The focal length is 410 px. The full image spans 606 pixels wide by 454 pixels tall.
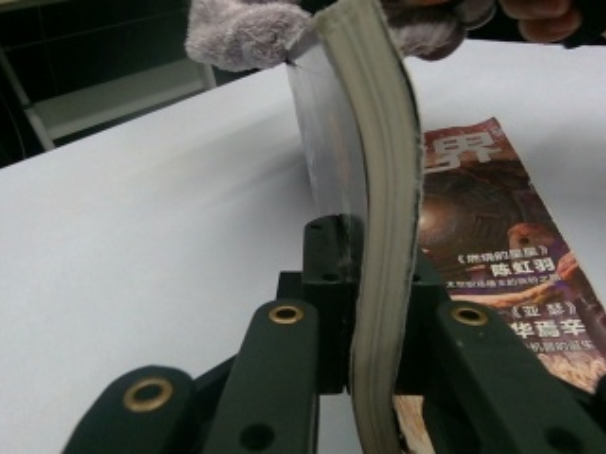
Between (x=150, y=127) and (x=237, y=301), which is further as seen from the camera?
(x=150, y=127)

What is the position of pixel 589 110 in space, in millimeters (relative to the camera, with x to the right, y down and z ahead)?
(230, -93, 321)

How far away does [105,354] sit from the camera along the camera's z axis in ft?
0.60

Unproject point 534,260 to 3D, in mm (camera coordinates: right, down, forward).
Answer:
(108, 15, 187)

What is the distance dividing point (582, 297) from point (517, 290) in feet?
0.08

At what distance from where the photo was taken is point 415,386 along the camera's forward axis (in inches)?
3.19

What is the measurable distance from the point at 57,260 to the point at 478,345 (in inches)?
9.98

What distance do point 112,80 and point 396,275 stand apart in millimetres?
1946

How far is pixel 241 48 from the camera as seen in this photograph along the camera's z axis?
0.768 ft

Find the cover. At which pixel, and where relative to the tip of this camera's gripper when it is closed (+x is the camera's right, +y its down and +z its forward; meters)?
(497, 275), offset (0.075, 0.014, 0.069)

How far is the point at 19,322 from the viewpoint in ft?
0.68

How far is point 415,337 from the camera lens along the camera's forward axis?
0.256 feet

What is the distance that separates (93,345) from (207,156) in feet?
0.62

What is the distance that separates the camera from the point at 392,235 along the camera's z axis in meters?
0.06

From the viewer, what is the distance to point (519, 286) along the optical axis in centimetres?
17.4

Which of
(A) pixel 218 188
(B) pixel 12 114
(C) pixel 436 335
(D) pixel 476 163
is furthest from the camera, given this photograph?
(B) pixel 12 114

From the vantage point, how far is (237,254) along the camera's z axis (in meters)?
0.23
